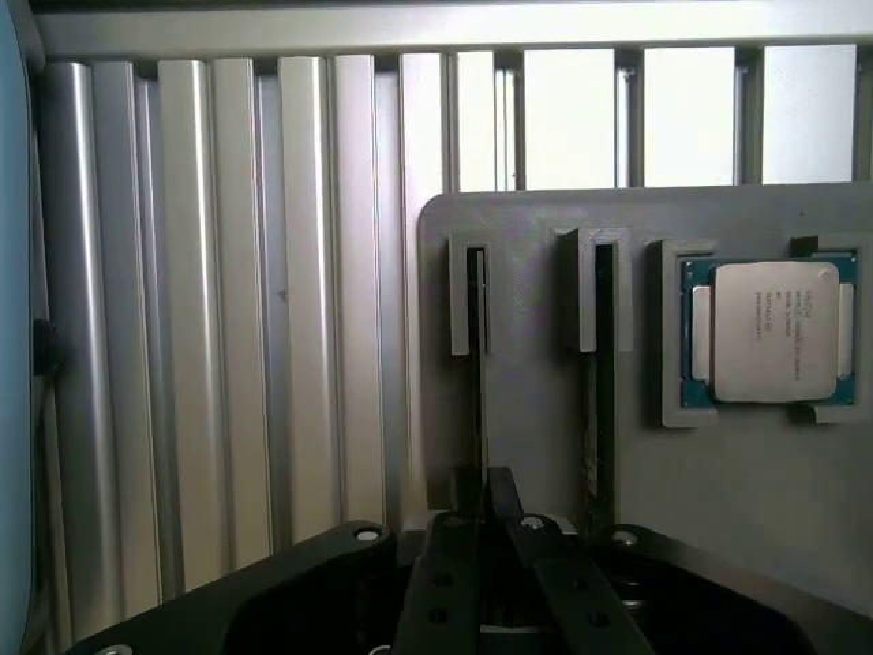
Planning a pinch grasp on the processor chip: how wide is it?
about 0.038 m
what depth is the ram at
about 0.160 m
